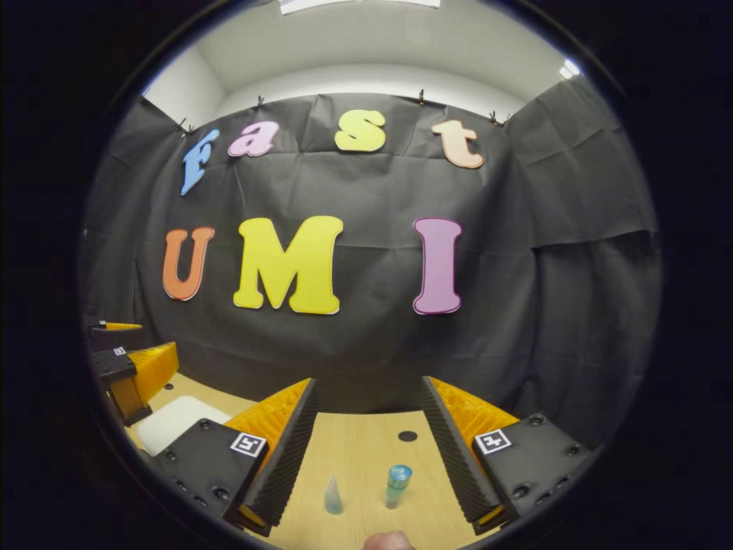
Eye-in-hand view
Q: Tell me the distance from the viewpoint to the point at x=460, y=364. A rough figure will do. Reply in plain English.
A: Measured from the camera, the point at x=460, y=364 is 76 cm away.
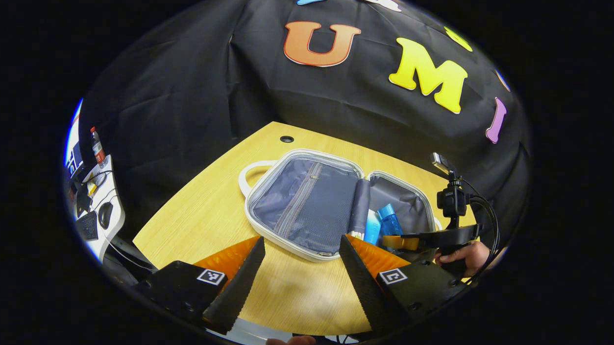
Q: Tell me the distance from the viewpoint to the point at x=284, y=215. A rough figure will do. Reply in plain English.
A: Measured from the camera, the point at x=284, y=215 is 26 cm away.
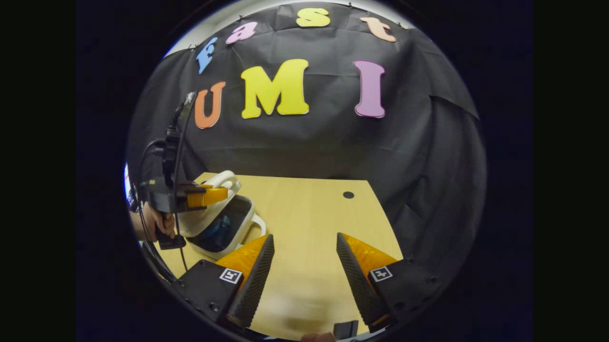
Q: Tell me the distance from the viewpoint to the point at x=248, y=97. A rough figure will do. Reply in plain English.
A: Measured from the camera, the point at x=248, y=97 is 67 cm away.
